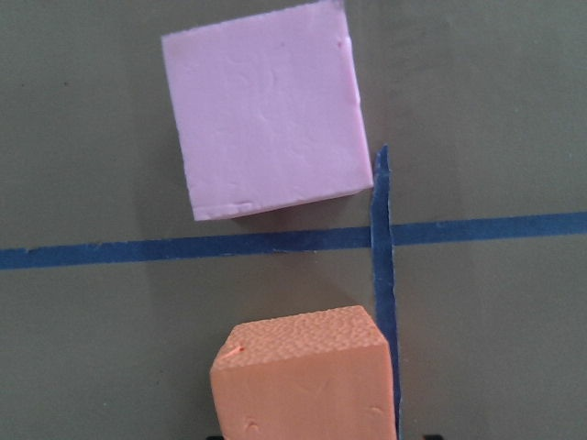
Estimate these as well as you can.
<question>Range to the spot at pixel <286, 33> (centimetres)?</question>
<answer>The depth is 13.8 cm.</answer>
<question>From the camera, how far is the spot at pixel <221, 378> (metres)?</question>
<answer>Estimated at 0.140 m.</answer>
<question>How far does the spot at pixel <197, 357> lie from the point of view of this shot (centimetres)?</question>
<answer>Maybe 19.8 cm.</answer>
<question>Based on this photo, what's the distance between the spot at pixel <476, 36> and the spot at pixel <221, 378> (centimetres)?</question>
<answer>Best guess: 17.9 cm.</answer>
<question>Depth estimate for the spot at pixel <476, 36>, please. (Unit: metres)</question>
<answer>I'd estimate 0.191 m.</answer>
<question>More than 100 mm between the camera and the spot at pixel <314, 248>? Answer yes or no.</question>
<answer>yes</answer>
